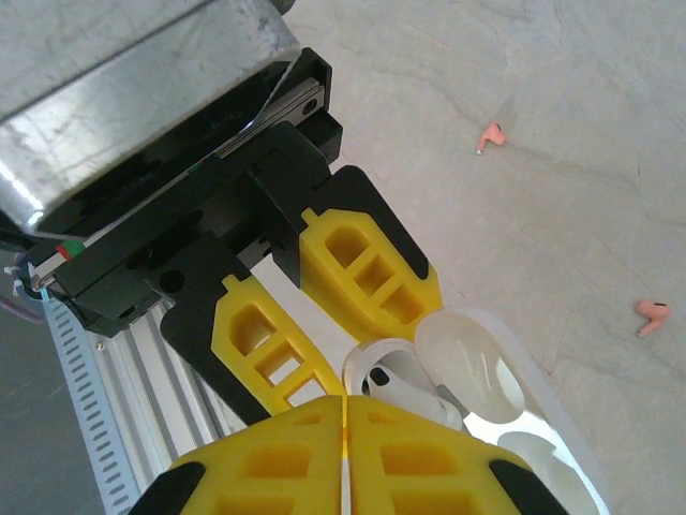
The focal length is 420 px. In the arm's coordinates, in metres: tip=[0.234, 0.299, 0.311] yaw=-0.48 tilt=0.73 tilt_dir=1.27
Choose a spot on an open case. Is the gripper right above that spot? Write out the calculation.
Open case: at (463, 359)
Where the gripper would land: (397, 382)
Gap right in the image ≈ 0.028 m
Gap up in the image ≈ 0.012 m
Image right, in the arm's axes = (cos(yaw), sin(yaw)) = (cos(-0.48), sin(-0.48)) = (0.887, -0.462)
Image up, in the arm's axes = (-sin(yaw), cos(yaw)) = (0.462, 0.887)
Move = gap right · image right + gap up · image up = 0.028 · (0.887, -0.462) + 0.012 · (0.462, 0.887) = (0.030, -0.002) m
New position = tip + move = (0.234, 0.299) + (0.030, -0.002) = (0.264, 0.297) m
Length of the move = √(0.030² + (-0.002)²) = 0.030 m
Lined up (within 0.02 m)? 0.030 ≥ 0.02, so no
